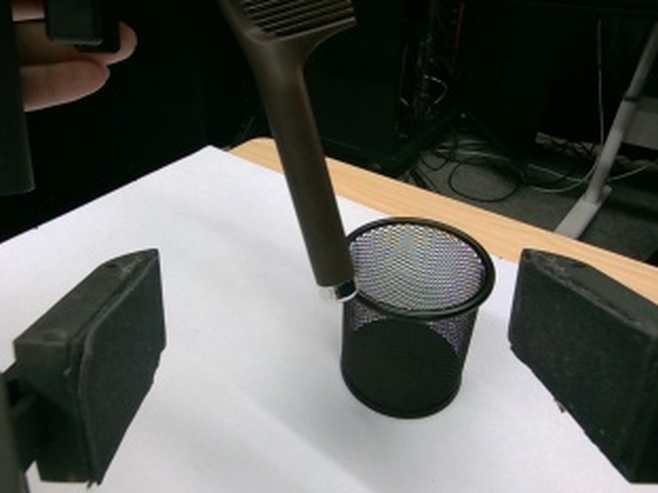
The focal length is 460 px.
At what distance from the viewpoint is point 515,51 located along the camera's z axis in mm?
1608

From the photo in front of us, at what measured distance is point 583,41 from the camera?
1.704m

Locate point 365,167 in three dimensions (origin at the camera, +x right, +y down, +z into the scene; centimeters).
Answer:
(14.0, -31.0, 181.0)

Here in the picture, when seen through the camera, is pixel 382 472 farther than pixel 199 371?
No

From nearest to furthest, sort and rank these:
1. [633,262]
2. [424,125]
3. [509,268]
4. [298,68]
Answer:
[298,68] → [509,268] → [633,262] → [424,125]

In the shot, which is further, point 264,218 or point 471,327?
point 264,218

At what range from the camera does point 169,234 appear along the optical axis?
17.91 inches

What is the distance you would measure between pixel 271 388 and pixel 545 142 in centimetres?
198.4

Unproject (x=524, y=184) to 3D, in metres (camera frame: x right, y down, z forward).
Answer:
(0.740, -0.238, 1.798)

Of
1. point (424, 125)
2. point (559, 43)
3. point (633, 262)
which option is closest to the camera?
point (633, 262)

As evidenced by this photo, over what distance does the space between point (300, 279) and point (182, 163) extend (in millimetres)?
274

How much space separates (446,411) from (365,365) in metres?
0.066

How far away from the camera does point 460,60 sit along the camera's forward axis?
1961 millimetres

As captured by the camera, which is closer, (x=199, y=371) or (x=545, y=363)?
(x=545, y=363)

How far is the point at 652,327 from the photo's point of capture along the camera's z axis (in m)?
0.064

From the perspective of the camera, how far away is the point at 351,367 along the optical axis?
0.299 meters

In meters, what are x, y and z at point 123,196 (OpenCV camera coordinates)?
(-0.238, -0.057, 0.513)

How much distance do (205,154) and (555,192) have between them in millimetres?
1529

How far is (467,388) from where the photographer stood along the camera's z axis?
31.5cm

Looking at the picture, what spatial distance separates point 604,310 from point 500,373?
0.278 m

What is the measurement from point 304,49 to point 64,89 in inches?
3.98

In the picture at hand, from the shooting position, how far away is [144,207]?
49.4 cm

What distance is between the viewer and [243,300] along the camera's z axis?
38.3 centimetres
